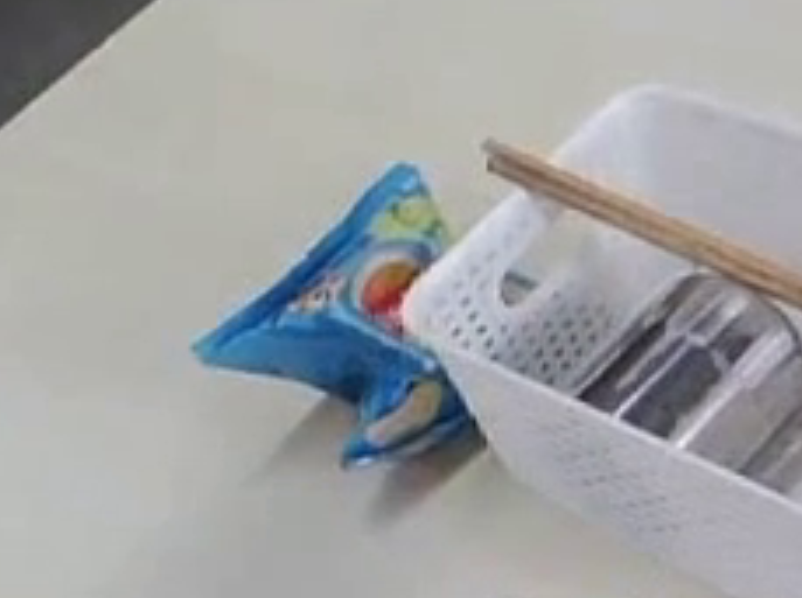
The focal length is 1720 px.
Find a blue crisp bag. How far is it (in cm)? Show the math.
Location: (323, 330)
Endpoints: (305, 260), (460, 431)
Size in pixels = √((460 - 305)² + (431 - 260)²) = 231 px
Actual size ≈ 9.3 cm
Depth = focal length × actual size / size in pixels = 1720 × 9.3 / 231 = 69.2 cm
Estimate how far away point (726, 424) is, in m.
0.58
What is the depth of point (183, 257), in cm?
82.5
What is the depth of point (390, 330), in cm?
65.3
